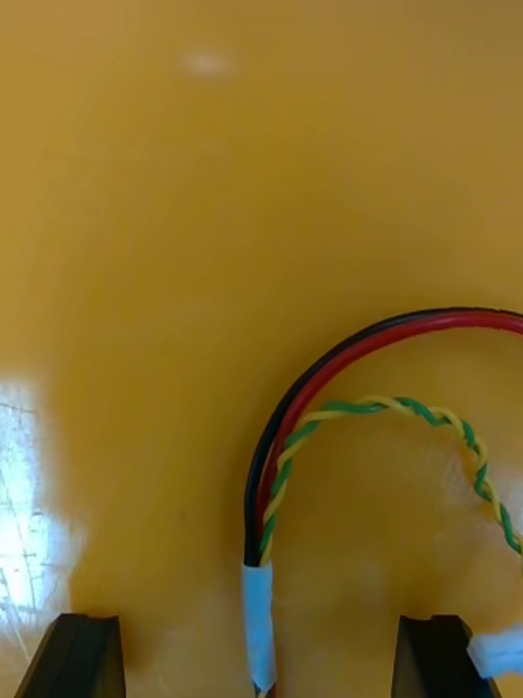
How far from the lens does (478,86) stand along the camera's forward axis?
0.079 m

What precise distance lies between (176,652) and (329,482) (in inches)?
1.70

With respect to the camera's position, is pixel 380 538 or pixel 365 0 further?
pixel 380 538

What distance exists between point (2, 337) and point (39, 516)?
0.101 feet

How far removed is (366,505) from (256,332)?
0.035 metres

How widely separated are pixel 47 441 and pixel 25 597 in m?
0.031

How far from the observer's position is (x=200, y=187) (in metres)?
0.082

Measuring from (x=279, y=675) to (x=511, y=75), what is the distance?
0.344ft

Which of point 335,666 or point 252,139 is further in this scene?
point 335,666

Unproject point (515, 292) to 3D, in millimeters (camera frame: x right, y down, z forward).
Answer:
(37, -8, 88)

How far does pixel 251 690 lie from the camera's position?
113mm

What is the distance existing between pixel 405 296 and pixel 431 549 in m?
0.044

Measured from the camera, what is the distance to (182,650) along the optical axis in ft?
0.360

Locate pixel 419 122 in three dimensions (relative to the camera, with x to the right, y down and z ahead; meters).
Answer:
(0.021, -0.030, 0.080)

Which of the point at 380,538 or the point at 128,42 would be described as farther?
the point at 380,538

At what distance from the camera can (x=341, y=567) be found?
0.104 metres

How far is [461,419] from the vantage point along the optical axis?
94 mm

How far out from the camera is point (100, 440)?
9.5 cm

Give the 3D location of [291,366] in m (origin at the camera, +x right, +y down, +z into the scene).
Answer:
(0.004, 0.003, 0.091)

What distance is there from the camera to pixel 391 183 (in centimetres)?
8.3

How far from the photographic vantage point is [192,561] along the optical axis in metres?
0.103
